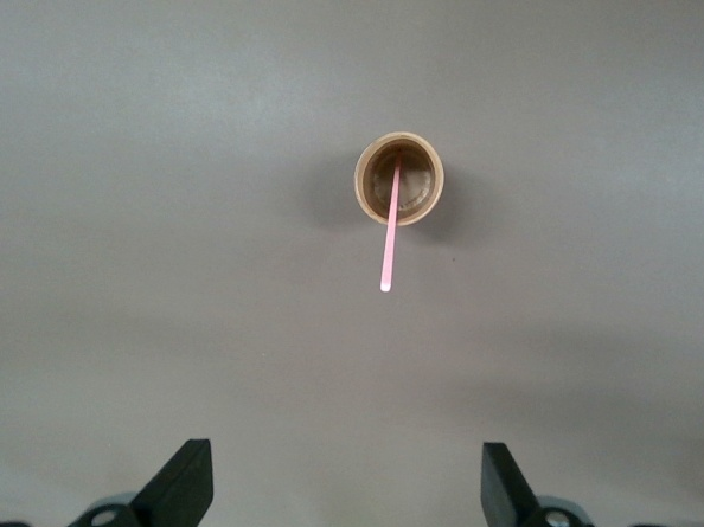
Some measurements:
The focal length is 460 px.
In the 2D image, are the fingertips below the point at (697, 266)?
Yes.

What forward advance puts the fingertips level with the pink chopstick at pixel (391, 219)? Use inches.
I'd say 9.7 in.

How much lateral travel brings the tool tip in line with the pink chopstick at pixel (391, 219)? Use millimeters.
Roughly 21 mm right.

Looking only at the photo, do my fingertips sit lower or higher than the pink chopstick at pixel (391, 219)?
The fingertips are lower in the photo.

